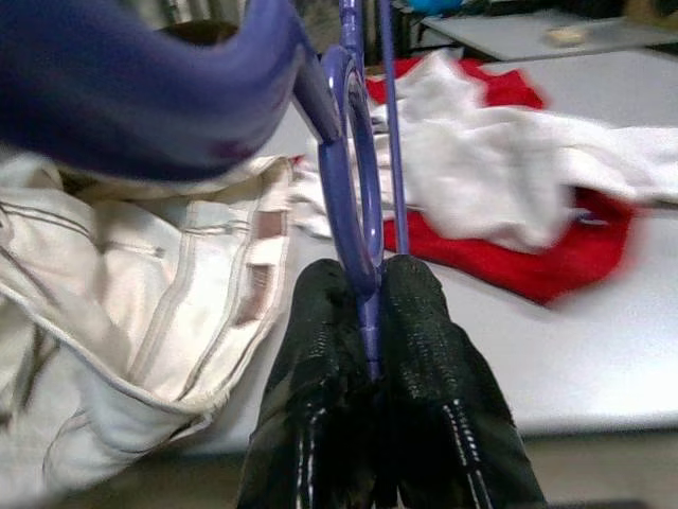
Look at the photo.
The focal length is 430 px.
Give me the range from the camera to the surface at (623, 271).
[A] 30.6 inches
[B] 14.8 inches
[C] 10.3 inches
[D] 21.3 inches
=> [C] 10.3 inches
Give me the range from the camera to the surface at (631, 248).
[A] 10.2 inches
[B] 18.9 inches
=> [A] 10.2 inches
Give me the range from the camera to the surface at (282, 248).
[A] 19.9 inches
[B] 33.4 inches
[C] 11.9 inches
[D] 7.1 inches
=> [C] 11.9 inches
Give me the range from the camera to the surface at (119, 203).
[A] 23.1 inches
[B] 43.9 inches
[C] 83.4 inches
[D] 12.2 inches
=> [D] 12.2 inches
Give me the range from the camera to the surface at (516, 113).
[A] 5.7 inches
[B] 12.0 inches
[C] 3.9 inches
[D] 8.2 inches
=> [B] 12.0 inches
